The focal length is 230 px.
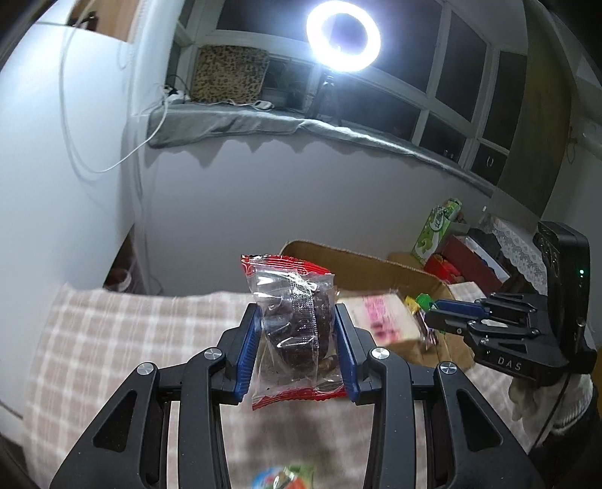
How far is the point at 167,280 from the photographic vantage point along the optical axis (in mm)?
735

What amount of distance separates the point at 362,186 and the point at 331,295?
67.2 cm

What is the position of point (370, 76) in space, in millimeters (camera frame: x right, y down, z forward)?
(462, -1090, 1102)

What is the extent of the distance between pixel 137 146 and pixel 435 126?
1.92 metres

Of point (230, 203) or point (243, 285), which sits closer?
point (230, 203)

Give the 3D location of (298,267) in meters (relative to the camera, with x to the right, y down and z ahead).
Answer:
(0.001, 0.010, 0.128)

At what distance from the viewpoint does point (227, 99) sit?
3.120 feet

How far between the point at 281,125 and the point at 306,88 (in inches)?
28.89

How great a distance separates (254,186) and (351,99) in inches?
41.52

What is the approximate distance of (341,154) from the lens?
0.63 meters

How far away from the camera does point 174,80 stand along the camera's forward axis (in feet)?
2.66

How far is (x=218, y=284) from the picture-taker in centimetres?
80.5

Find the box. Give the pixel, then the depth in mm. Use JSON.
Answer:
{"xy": [361, 263], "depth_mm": 325}

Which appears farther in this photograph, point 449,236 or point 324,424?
point 449,236

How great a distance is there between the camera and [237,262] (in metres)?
0.77

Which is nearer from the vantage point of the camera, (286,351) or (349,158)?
(286,351)

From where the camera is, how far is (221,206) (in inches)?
25.11

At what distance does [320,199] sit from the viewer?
70.8 centimetres
